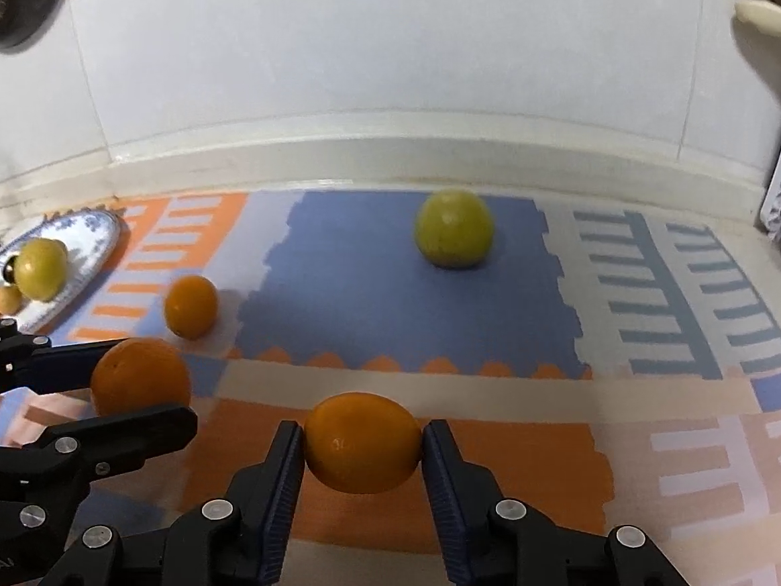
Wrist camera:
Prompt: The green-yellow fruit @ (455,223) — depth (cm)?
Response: 22.7 cm

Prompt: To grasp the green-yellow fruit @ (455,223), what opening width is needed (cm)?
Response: 4.7 cm

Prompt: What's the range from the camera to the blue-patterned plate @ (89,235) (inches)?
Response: 12.7 in

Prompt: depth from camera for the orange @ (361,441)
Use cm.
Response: 10.7 cm

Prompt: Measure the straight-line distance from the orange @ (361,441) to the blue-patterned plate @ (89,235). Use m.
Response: 0.354 m

